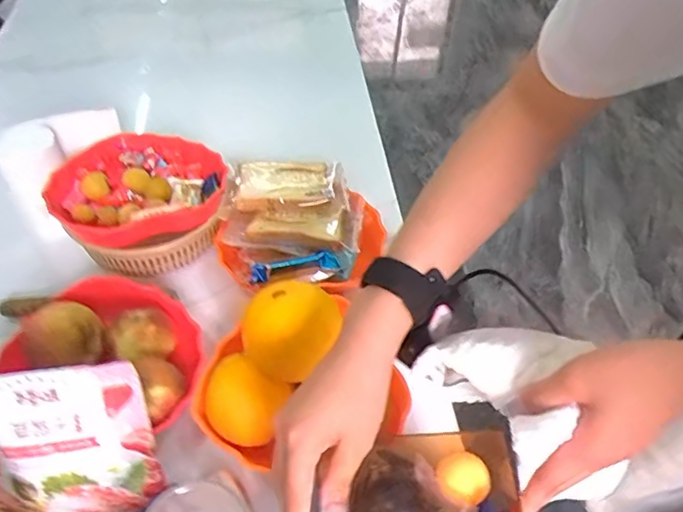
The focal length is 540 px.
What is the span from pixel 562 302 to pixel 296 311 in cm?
100.4

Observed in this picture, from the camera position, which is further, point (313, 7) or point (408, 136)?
point (408, 136)

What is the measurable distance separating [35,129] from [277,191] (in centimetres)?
29.7

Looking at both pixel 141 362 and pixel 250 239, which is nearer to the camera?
pixel 141 362

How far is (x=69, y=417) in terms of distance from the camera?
0.457 metres

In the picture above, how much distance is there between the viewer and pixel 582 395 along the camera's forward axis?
12.89 inches

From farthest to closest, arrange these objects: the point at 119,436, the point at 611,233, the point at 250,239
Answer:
the point at 611,233 → the point at 250,239 → the point at 119,436

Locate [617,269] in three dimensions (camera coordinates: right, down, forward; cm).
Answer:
(71.0, 3.5, 140.3)

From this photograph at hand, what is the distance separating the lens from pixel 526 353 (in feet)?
1.230

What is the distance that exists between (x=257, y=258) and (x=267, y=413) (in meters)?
0.215

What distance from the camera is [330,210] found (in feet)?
2.255

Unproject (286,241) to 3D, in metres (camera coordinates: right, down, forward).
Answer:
(-0.067, -0.017, 0.662)

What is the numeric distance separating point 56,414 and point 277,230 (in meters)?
0.305

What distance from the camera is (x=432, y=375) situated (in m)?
0.410

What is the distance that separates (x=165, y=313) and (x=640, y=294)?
1.203 metres

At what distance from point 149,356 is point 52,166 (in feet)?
0.944

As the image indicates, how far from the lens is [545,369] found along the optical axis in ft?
1.214

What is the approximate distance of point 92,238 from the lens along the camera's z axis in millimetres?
599

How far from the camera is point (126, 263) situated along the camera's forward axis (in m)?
0.645

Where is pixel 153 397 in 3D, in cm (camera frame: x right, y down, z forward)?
(-18.3, 13.7, 52.8)

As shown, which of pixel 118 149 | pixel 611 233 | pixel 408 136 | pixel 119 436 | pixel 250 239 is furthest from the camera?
pixel 408 136

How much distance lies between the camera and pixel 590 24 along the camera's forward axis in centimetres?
29.0

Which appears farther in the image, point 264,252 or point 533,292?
point 533,292
